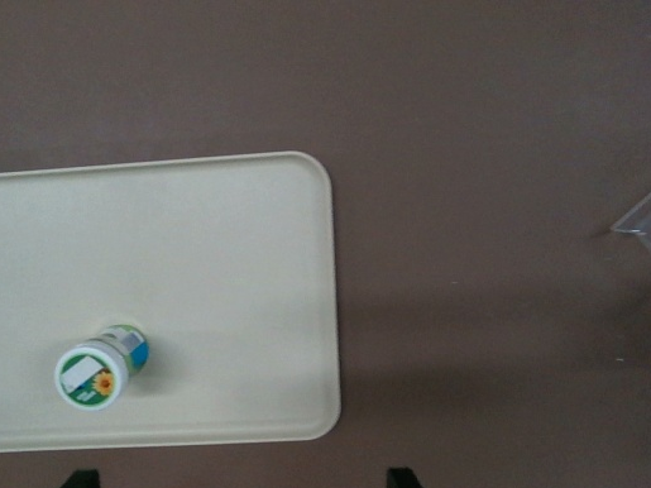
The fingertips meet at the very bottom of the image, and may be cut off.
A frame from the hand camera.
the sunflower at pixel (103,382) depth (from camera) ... 15 inches
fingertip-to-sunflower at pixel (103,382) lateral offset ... 5 inches to the left
